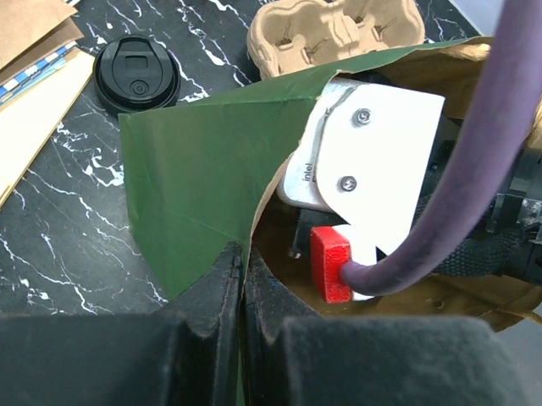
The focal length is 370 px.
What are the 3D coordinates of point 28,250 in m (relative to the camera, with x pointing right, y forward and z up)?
(-0.236, 0.339, -0.047)

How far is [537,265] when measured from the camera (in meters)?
0.152

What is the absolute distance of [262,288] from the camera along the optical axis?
9.4 centimetres

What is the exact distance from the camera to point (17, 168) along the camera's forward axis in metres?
0.342

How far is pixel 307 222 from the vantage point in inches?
4.75

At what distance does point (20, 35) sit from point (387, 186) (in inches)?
14.21

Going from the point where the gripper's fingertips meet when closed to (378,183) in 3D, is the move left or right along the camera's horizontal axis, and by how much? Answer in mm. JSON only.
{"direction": "right", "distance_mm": 44}

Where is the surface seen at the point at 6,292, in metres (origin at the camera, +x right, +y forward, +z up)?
(-0.251, 0.327, -0.085)

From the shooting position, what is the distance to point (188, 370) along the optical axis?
39 millimetres

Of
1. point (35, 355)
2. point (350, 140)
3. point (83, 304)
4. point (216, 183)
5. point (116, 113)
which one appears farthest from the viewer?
point (116, 113)

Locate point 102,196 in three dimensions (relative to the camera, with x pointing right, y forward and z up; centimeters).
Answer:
(-17.5, 36.8, 0.7)

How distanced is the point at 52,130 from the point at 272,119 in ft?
1.098

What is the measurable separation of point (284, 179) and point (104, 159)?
0.318 meters

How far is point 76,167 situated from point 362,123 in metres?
0.343

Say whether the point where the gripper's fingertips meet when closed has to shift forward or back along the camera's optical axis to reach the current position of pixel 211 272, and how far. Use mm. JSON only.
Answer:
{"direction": "back", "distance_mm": 43}

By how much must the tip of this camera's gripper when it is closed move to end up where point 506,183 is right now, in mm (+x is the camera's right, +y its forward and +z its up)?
(108, 5, 27)

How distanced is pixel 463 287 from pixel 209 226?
0.151 metres

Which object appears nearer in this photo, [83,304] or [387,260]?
[387,260]

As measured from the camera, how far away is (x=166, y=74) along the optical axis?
1.213 feet

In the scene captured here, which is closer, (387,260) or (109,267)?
(387,260)

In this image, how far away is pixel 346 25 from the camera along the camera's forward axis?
419mm

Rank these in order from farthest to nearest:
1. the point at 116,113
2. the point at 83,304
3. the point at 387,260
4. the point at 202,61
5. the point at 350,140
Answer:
the point at 202,61, the point at 116,113, the point at 83,304, the point at 350,140, the point at 387,260

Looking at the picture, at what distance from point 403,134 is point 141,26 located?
0.397 metres

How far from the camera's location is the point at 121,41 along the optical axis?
1.181 feet

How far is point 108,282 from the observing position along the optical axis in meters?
0.358

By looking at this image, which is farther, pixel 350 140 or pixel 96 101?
pixel 96 101

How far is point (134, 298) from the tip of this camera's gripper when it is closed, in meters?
0.262
